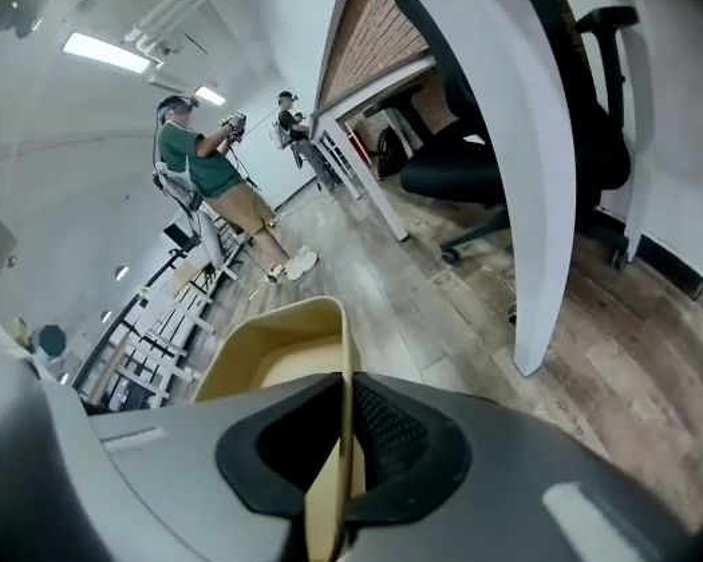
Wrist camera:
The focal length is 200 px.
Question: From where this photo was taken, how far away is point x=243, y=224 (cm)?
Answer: Approximately 120.4 centimeters.

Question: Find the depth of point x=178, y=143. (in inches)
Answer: About 31.1 inches from the camera.

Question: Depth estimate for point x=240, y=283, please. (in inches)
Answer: 101.4 inches.

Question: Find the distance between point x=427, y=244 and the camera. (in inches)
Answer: It's roughly 36.4 inches from the lens.

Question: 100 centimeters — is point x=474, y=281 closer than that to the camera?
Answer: yes

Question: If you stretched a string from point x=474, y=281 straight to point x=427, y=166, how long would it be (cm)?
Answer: approx 44.0 centimeters

